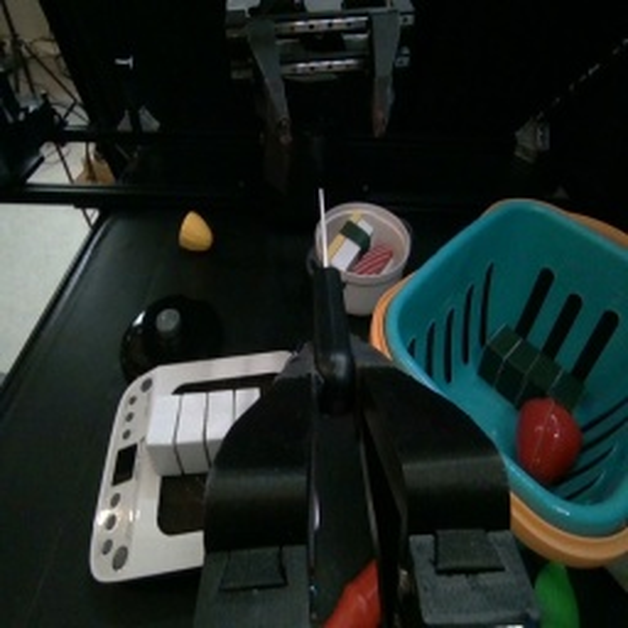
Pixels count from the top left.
Please report the distance between the lens and the surface at (69, 589). [centimeters] Round it. Number only. 29
How far does the surface at (30, 511) lie from the point of view of this shot? [centimeters] Round it. Number only. 32
How far does the surface at (342, 219) lie from the point of view of this shot? [centimeters] Round it. Number only. 48
I need the actual distance from the surface at (30, 511) to the surface at (523, 504), not the on-screen one. [centimeters] Round it. Number only. 38
Guess how far the surface at (533, 388) is from the lens. [centimeters] Round it. Number only. 36
distance camera the surface at (94, 413)
[centimeters] Round it. Number only. 38
Does the surface at (437, 347) fall at a range of less than 20 cm from the camera? no
What is the depth value of the surface at (523, 504)? [centimeters] Round it. Number only. 23
